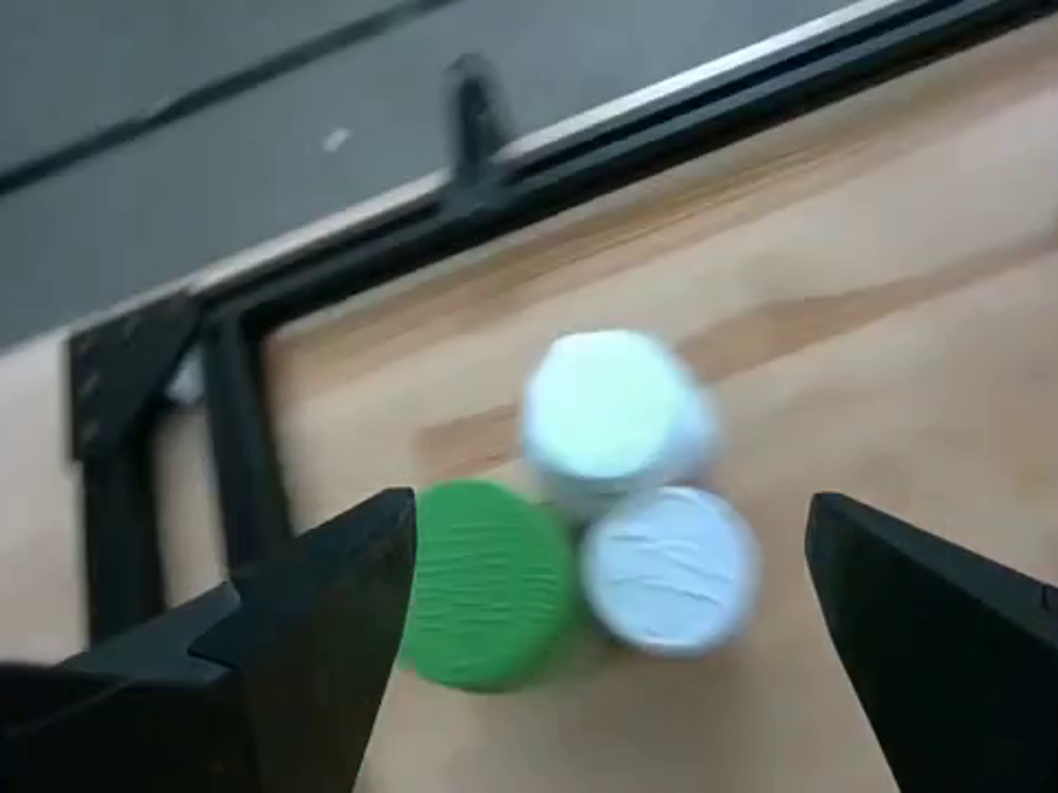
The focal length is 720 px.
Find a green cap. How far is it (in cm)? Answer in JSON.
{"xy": [510, 613], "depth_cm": 16.0}
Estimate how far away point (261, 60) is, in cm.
148.4
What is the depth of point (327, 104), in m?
1.403
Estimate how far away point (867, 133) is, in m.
0.279
